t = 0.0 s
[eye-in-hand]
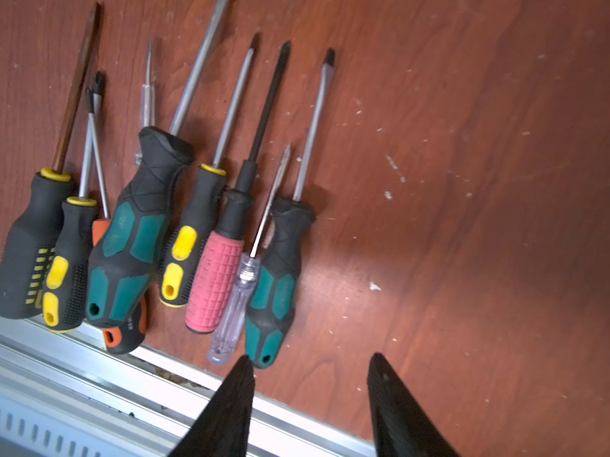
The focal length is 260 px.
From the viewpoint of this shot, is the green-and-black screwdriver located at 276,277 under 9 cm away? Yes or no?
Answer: no
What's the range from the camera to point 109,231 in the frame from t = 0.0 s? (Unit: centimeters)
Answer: 14.0
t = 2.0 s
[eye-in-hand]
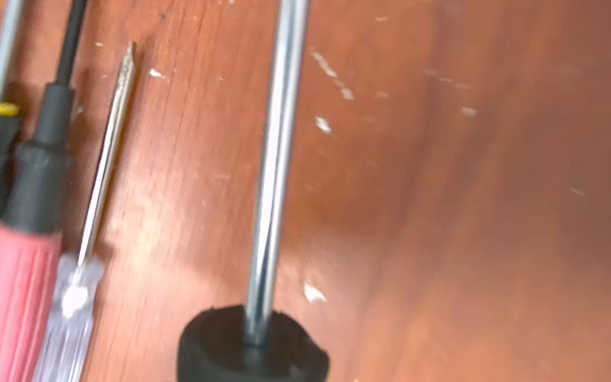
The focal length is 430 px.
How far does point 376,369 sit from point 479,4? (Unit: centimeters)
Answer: 12.2
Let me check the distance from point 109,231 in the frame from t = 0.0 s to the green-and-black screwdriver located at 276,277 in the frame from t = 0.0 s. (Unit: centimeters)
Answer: 9.1
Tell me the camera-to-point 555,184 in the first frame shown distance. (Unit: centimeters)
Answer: 14.3
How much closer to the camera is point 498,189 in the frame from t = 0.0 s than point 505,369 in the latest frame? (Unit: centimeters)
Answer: 2.7
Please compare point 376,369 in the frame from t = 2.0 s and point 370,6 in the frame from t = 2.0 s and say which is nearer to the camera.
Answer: point 370,6 in the frame from t = 2.0 s
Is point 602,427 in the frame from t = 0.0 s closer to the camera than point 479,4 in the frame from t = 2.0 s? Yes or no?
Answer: no
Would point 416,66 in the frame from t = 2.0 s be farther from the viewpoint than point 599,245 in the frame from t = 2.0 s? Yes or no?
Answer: no
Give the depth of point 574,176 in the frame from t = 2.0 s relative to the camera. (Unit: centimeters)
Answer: 16.0
